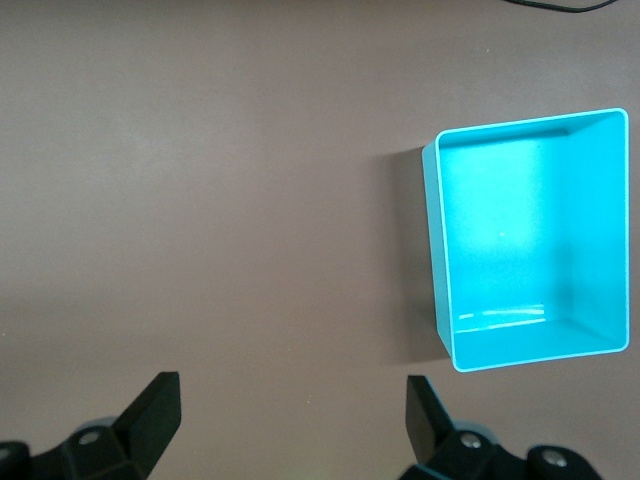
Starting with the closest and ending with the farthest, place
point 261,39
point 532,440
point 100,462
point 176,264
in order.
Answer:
point 100,462 → point 261,39 → point 176,264 → point 532,440

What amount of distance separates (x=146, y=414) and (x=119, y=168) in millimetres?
562

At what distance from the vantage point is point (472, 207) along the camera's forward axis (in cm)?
60.7

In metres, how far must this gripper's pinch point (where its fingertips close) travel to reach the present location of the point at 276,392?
0.527

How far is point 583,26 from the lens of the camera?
0.570 metres

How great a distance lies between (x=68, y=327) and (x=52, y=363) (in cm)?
7.1

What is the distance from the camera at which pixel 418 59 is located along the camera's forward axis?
575mm

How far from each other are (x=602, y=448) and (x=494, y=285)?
36.2 cm

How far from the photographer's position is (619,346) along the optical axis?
0.526 m

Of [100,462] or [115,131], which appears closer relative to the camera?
[100,462]

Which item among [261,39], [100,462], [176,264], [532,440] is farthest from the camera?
[532,440]

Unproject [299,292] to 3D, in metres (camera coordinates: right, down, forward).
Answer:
(-0.037, 0.082, 0.625)

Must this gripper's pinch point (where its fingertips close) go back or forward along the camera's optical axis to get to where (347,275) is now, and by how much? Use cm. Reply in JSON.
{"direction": "forward", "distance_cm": 45.8}

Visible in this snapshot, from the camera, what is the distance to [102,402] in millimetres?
648

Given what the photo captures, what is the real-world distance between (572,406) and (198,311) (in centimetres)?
65.5

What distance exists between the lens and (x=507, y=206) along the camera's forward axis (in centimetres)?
60.7

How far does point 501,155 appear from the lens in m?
0.596

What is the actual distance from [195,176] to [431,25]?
0.420m

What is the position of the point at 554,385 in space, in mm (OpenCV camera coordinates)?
(396, 246, 654)

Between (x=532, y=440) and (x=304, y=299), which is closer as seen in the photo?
(x=304, y=299)

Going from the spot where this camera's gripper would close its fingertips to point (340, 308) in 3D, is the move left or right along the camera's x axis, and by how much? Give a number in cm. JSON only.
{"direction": "right", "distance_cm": 4.0}

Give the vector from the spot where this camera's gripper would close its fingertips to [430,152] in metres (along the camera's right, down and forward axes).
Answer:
(0.159, -0.182, 0.365)

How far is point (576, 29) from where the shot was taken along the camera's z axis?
57.1 cm

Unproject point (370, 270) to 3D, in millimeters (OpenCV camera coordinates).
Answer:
(77, 46, 621)

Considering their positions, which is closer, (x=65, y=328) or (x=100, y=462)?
(x=100, y=462)

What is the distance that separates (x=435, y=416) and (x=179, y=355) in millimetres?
603

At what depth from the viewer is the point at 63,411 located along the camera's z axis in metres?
0.650
